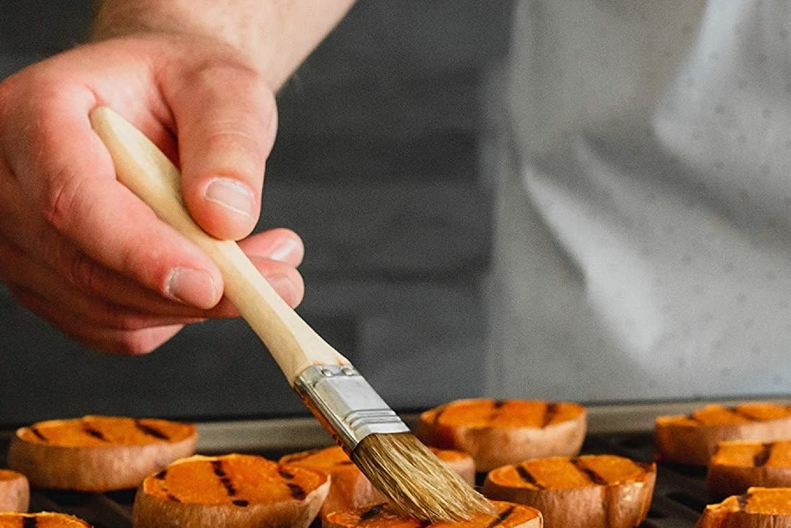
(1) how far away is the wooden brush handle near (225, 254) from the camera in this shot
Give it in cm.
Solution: 71 cm
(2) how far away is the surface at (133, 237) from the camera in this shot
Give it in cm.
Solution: 71 cm
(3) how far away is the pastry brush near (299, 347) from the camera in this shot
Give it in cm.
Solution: 69 cm
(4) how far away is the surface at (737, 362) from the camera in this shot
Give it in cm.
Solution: 100 cm
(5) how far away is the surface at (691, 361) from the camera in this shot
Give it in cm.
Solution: 100 cm
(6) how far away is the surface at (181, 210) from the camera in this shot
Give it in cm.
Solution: 72 cm
